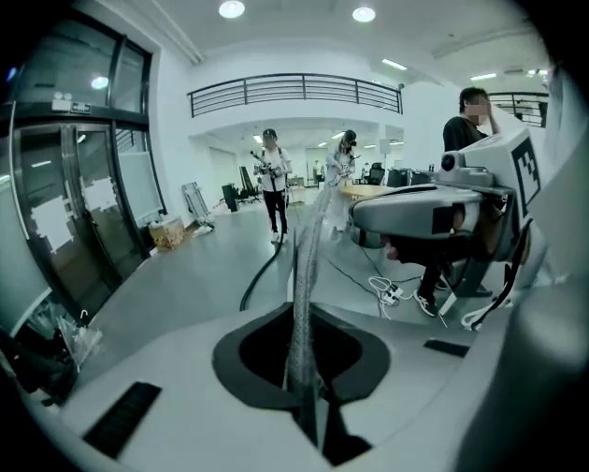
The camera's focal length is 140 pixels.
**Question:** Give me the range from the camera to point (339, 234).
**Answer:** That's 2.2 meters.

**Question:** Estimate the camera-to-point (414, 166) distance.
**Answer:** Maybe 2.9 meters.

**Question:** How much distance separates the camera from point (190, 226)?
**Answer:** It's 2.9 meters away.

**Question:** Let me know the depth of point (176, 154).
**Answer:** It's about 2.3 meters away.

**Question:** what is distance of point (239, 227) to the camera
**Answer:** 2.8 meters from the camera.

